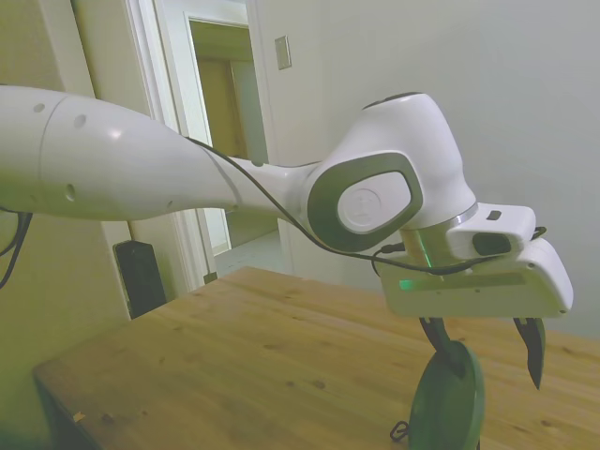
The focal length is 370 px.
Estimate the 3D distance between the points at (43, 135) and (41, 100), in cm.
3.4
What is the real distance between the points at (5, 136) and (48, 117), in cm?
3.3
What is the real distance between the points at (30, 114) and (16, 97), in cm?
2.3
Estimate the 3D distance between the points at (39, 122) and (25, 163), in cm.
3.4
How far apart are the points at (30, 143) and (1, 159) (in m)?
0.026
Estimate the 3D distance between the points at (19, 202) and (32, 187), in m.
0.028
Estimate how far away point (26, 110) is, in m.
0.291
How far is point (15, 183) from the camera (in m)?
0.295
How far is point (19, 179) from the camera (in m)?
0.293
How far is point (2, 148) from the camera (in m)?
0.284
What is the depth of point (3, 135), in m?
0.284
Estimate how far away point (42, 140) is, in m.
0.287
